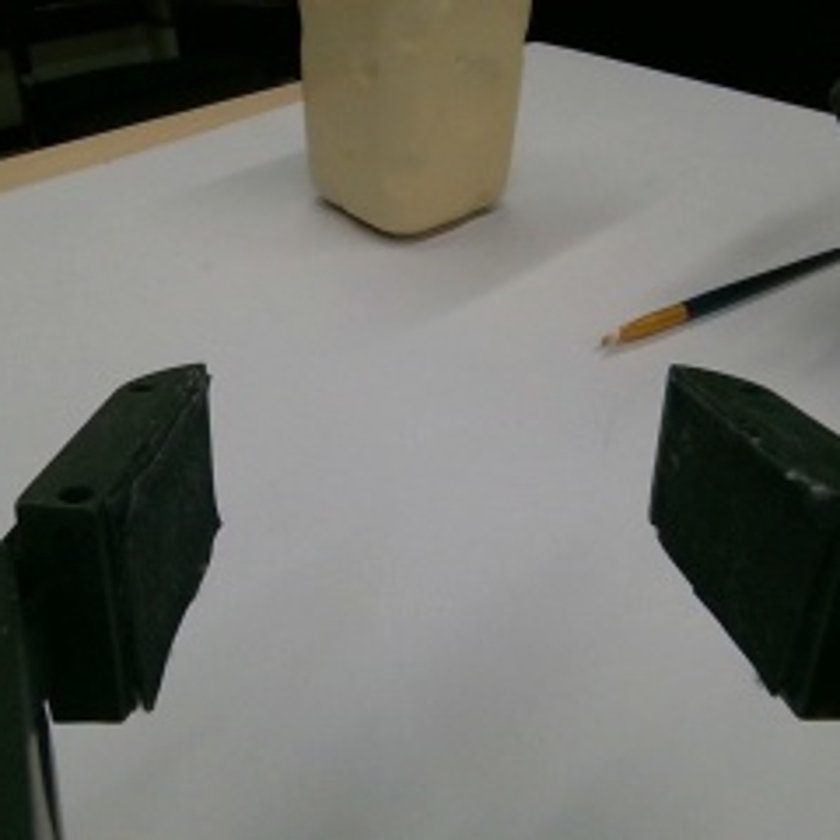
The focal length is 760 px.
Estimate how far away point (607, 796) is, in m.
0.17
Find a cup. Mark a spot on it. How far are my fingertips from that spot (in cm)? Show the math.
Where the fingertips would meet: at (452, 433), depth ≈ 11.2 cm
Cup: at (414, 106), depth ≈ 31.5 cm
Forward = object depth − fingertip depth = 31.5 − 11.2 = 20.3 cm
Right of the fingertips ≈ 0.2 cm
Down from the fingertips ≈ -13.2 cm
Total distance = √(forward² + right² + down²) = √(20.3² + 0.2² + (-13.2)²) = 24.2 cm
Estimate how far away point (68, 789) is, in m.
0.17
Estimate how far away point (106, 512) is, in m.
0.07
